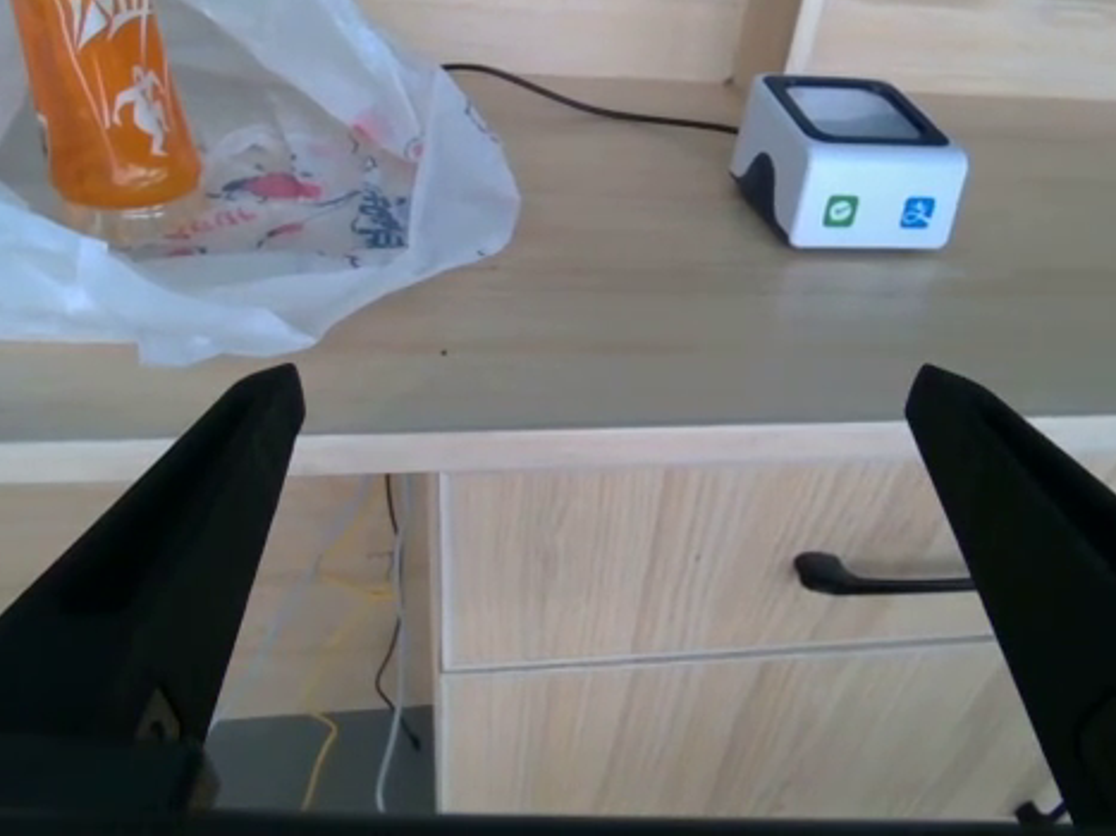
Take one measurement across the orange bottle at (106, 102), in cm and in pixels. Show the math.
Actual span ≈ 6.0 cm
Endpoints: (42, 117), (173, 87)
Span in the image = sqrt((173 - 42)^2 + (117 - 87)^2) = 134 px
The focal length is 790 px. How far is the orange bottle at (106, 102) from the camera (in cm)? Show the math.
Depth = focal length * actual span / span in the image = 790 * 6.0 / 134 = 35.4 cm
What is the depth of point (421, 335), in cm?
33.7
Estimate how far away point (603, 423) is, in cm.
29.4
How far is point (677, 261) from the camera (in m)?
0.412
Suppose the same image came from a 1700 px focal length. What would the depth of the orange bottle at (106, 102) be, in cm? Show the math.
Depth = focal length * actual span / span in the image = 1700 * 6.0 / 134 = 76.1 cm
